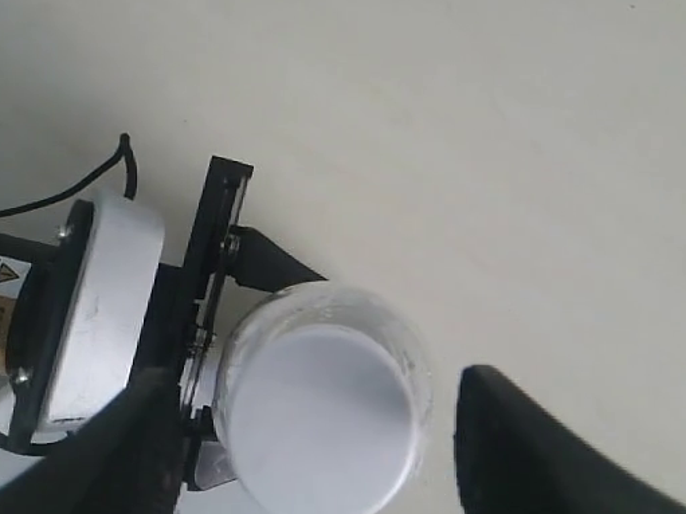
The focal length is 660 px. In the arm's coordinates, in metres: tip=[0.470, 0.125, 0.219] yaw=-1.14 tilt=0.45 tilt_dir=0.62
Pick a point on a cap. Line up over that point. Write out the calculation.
Cap: at (318, 426)
Going straight down, the gripper lands at: (324, 413)
Offset right in the image ≈ -0.001 m
Offset up in the image ≈ -0.003 m
Image right, in the arm's axes = (cos(yaw), sin(yaw)) = (cos(-1.14), sin(-1.14)) = (0.418, -0.909)
Image up, in the arm's axes = (-sin(yaw), cos(yaw)) = (0.909, 0.418)
Move = offset right × image right + offset up × image up = -0.001 × (0.418, -0.909) + (-0.003) × (0.909, 0.418) = (-0.003, 0.000) m
New position = tip + move = (0.470, 0.125) + (-0.003, 0.000) = (0.467, 0.125) m
Length of the move = √((-0.003)² + 0.000²) = 0.003 m
Lined up to begin with (within 0.02 m)? 0.003 < 0.02, so yes
